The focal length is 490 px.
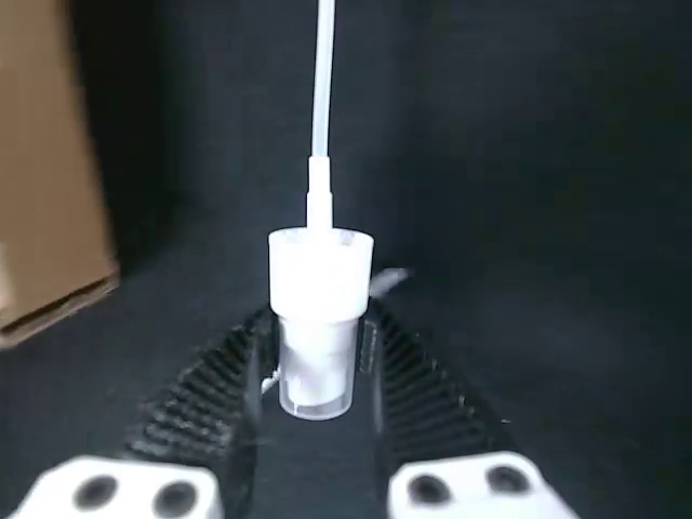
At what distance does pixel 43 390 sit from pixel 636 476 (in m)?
0.199

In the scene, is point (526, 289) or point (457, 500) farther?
point (526, 289)

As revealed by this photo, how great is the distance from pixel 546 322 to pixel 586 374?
2.1 centimetres

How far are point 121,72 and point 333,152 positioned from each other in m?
0.066

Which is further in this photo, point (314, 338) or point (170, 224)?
point (170, 224)

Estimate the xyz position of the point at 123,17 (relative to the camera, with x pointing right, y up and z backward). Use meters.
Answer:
(-0.062, 0.067, -0.141)

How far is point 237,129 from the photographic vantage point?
145mm

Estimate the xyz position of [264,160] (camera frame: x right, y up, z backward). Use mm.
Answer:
(-22, 27, -146)

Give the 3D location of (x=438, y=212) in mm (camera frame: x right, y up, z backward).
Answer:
(29, 12, -145)

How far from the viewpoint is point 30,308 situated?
0.388ft

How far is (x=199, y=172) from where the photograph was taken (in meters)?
0.149

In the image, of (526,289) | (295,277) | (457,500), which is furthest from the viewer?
(526,289)

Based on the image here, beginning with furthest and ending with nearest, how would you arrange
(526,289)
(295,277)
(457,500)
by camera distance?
(526,289) > (295,277) > (457,500)

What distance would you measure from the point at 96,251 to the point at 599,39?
0.150m

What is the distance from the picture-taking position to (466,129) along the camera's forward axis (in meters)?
0.139

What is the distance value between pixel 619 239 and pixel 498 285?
0.036m

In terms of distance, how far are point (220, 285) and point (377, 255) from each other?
51 mm

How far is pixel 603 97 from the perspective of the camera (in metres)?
0.134

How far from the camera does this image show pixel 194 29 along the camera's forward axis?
14.0 centimetres

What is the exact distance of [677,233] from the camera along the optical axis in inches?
5.52

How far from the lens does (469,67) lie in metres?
0.135

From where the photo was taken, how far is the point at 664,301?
5.69 inches

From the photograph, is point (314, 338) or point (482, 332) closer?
point (314, 338)
